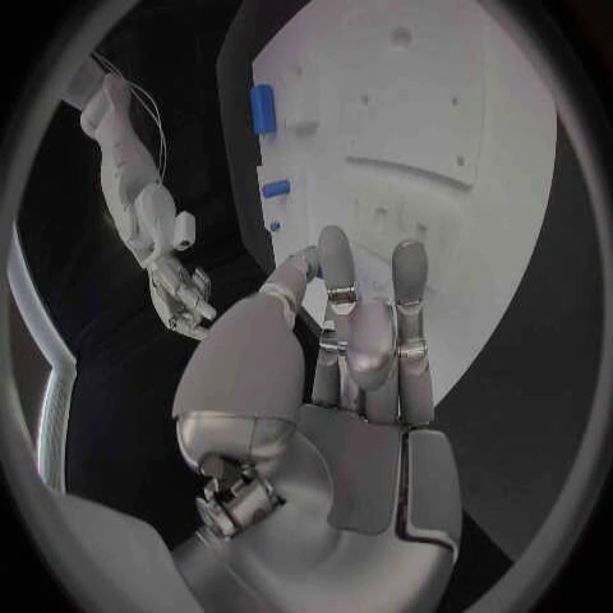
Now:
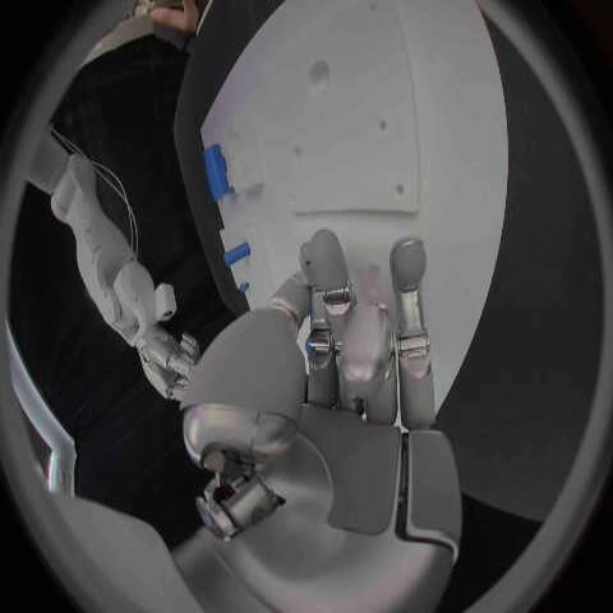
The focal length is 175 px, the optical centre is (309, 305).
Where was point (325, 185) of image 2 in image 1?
[387, 138]
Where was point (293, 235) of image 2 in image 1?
[342, 180]
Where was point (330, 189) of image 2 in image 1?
[391, 143]
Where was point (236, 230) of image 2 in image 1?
[276, 167]
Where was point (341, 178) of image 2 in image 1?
[405, 135]
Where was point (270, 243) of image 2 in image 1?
[314, 184]
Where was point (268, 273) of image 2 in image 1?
[305, 216]
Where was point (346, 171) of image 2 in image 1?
[412, 131]
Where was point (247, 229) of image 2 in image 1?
[289, 167]
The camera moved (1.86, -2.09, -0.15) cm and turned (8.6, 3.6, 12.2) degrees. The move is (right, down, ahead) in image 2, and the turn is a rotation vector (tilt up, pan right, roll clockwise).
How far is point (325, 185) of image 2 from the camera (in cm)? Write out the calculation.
Same point in image 1: (387, 138)
Lens distortion: too large to triangulate
Depth ≈ 11.5 cm
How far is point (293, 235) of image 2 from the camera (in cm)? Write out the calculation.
Same point in image 1: (342, 180)
Lens distortion: too large to triangulate
Depth ≈ 16.2 cm
